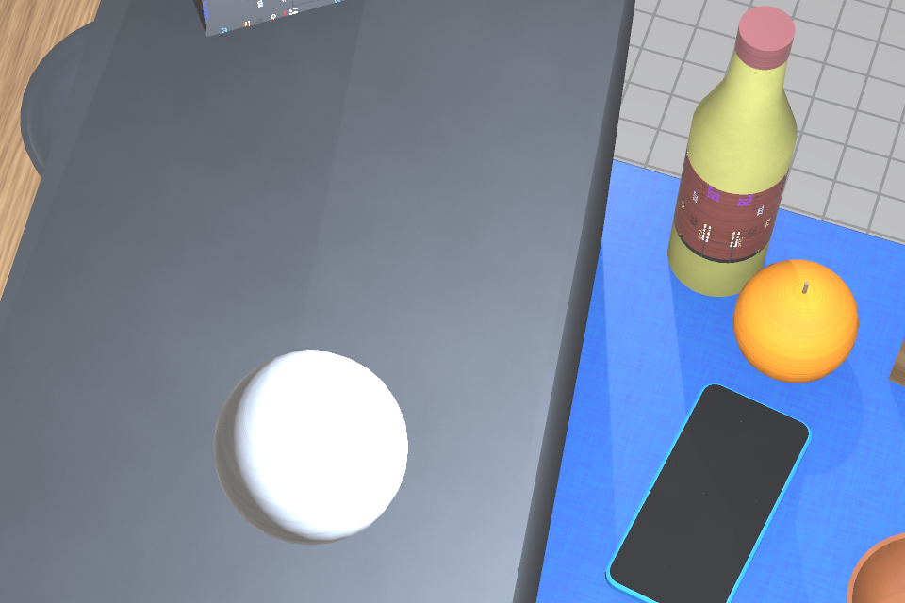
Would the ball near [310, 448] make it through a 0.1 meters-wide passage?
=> yes
